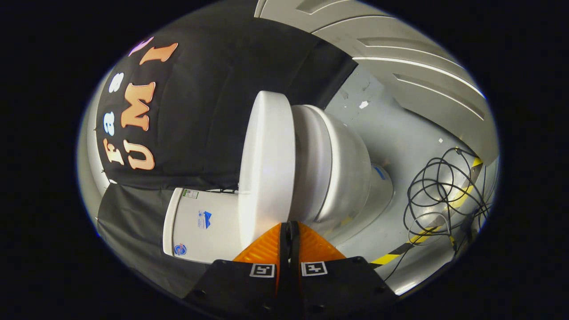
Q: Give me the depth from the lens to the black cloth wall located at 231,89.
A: 28.1 in
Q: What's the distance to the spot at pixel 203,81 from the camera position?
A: 23.8 in
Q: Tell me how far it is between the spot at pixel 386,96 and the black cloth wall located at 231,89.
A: 33.7 in
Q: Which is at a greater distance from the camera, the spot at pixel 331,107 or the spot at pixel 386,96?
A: The spot at pixel 331,107
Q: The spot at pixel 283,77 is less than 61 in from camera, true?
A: Yes
